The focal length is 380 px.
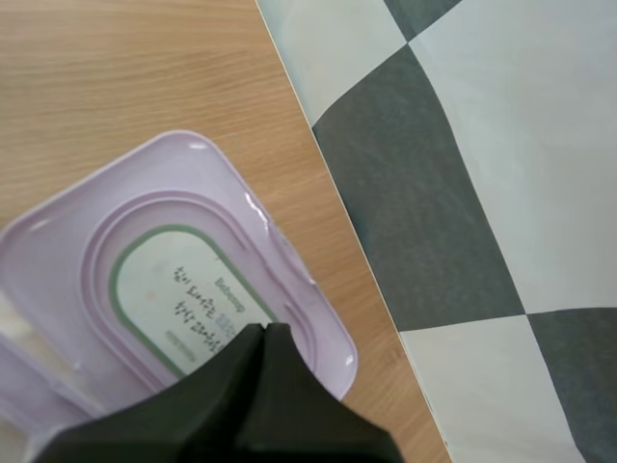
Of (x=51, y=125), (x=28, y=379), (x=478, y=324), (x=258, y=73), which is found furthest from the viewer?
(x=258, y=73)

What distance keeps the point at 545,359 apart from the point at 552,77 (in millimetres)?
130

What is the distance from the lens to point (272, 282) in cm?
21.6

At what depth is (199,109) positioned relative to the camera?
0.724ft

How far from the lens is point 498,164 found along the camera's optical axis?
6.95 inches

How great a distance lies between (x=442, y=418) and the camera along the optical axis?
0.799 ft

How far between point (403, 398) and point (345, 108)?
0.190 metres

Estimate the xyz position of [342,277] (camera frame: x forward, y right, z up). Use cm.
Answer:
(24.0, 2.0, -2.7)

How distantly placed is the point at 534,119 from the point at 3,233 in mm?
233

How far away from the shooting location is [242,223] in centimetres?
21.6

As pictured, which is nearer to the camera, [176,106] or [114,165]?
[114,165]

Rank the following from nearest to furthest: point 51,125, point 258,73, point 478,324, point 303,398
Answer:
point 303,398, point 51,125, point 478,324, point 258,73

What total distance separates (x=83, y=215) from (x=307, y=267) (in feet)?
0.398

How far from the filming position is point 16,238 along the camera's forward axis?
0.161 meters

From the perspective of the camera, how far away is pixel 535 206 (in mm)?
167

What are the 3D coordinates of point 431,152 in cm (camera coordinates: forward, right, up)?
(20.4, 6.6, 4.5)

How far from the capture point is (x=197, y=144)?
0.215m

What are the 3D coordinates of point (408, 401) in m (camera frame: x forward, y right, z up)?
(0.240, 0.063, -0.108)

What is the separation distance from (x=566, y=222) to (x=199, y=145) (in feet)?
0.619

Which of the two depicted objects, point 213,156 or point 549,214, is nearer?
point 549,214

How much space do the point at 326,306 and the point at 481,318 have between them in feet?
0.289

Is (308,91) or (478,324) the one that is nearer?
(478,324)

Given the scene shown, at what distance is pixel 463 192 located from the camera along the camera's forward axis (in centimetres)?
19.6
